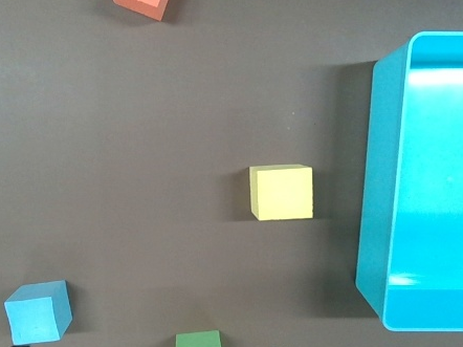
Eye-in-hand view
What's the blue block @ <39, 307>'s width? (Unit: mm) 79 mm
